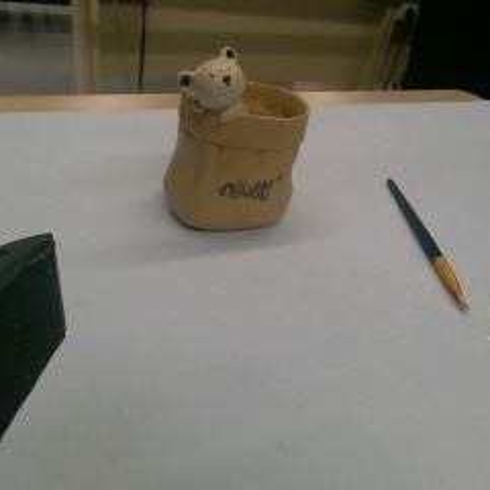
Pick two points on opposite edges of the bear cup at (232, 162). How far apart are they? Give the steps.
Actual size ≈ 10.1 cm
Endpoints: (219, 229), (249, 83)
Size in the image = sqrt((249 - 219)^2 + (229 - 83)^2) = 149 px
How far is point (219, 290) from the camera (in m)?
0.24
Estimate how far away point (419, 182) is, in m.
0.39
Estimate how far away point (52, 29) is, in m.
3.31
